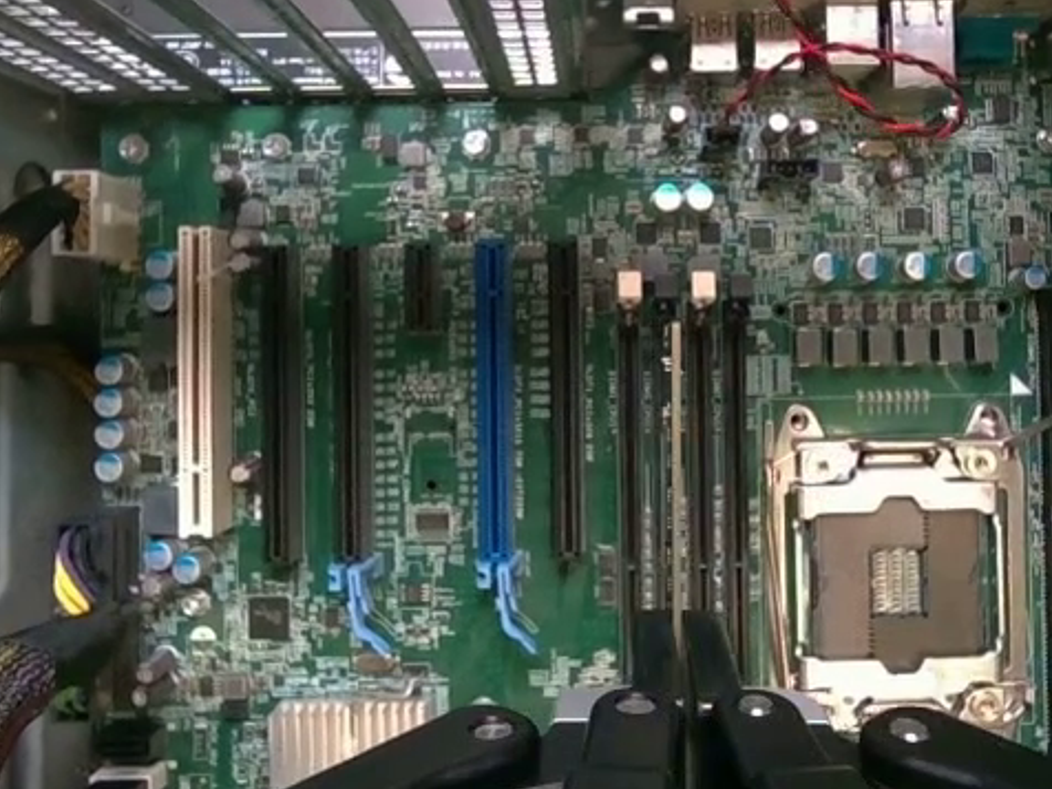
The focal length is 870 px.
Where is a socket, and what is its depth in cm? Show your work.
Pixel: (889, 555)
Edges: (770, 569), (1028, 569)
Size in pixels = 1028 - 770 = 258 px
Real size: about 7.7 cm
Depth = focal length * real size / size in pixels = 870 * 7.7 / 258 = 26.0 cm
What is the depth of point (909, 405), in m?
0.256
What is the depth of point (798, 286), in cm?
25.7
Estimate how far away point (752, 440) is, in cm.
25.5
